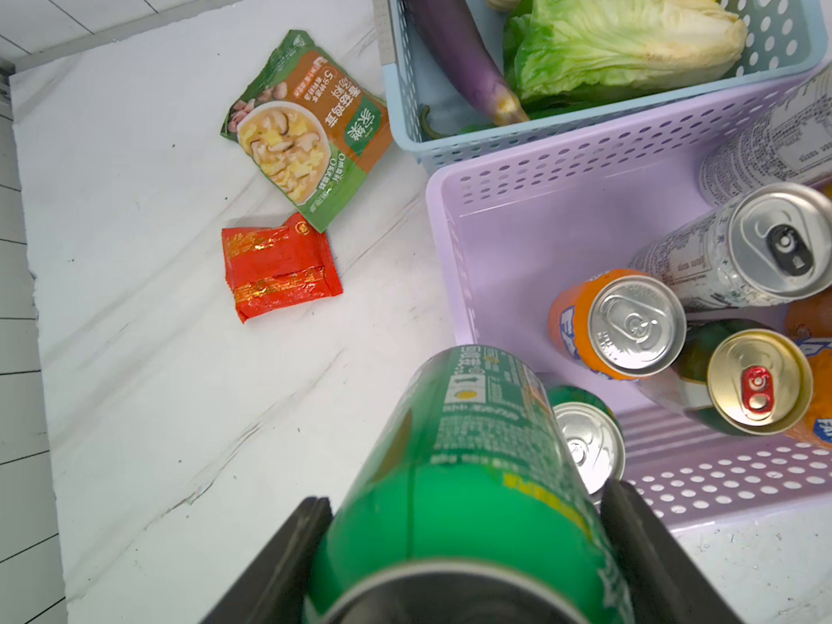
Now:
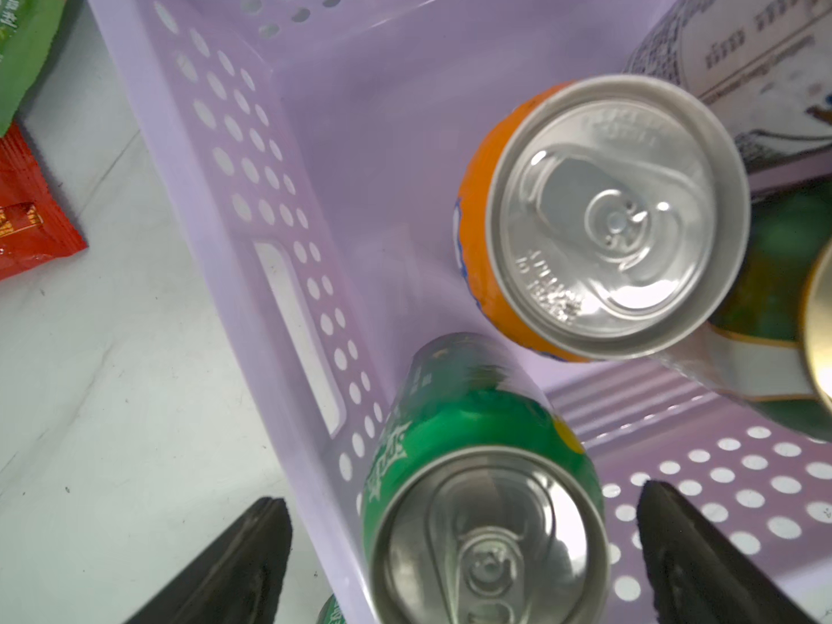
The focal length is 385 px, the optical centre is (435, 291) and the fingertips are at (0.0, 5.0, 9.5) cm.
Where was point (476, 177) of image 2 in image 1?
[582, 301]
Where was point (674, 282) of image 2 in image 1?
[658, 350]
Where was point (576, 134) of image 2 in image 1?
[623, 292]
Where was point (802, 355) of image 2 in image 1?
[707, 388]
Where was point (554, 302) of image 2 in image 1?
[611, 352]
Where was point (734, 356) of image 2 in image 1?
[685, 388]
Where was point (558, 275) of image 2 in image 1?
[612, 341]
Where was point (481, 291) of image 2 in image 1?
[580, 343]
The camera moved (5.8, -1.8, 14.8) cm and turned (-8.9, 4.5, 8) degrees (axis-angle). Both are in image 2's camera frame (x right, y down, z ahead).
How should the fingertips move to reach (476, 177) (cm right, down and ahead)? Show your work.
In image 1: (582, 301)
Lens distortion: small, but non-square pixels can throw off triangulation
Estimated depth ≈ 8.9 cm
Right of the camera = (x − centre x) × depth ÷ focal length = (476 − 435) × 8.9 ÷ 385 = 0.9 cm
Down from the camera = (y − centre y) × depth ÷ focal length = (177 − 291) × 8.9 ÷ 385 = -2.6 cm
Offset = (right, down, depth) − fingertips = (0.9, -2.6, 8.9) − (0.0, 5.0, 9.5) = (0.9, -7.6, -0.6) cm
Would closing now pinch that exact spot? no
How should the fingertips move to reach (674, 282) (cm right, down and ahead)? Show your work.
In image 1: (658, 350)
Lens distortion: small, but non-square pixels can throw off triangulation
Estimated depth ≈ 8.2 cm
Right of the camera = (x − centre x) × depth ÷ focal length = (674 − 435) × 8.2 ÷ 385 = 5.1 cm
Down from the camera = (y − centre y) × depth ÷ focal length = (282 − 291) × 8.2 ÷ 385 = -0.2 cm
Offset = (right, down, depth) − fingertips = (5.1, -0.2, 8.2) − (0.0, 5.0, 9.5) = (5.1, -5.2, -1.3) cm
Would closing now pinch that exact spot? no
